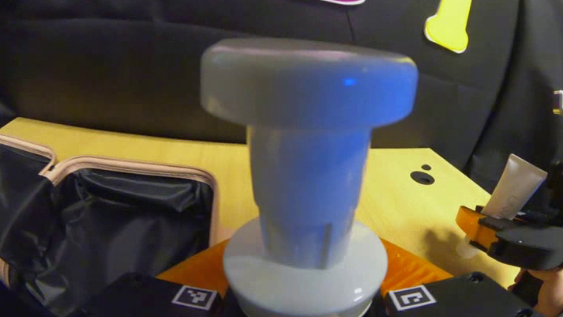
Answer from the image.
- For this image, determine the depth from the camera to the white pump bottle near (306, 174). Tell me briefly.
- Close to 6 cm.
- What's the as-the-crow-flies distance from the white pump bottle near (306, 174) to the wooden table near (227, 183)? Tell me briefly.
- Around 36 cm.
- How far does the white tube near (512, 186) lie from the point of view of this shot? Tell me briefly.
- Maybe 21 cm.
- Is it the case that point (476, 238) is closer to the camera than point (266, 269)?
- no
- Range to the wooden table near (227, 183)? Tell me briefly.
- Maybe 41 cm.
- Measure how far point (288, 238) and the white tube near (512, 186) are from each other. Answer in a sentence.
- They're about 30 cm apart.
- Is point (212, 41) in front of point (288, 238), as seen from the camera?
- no
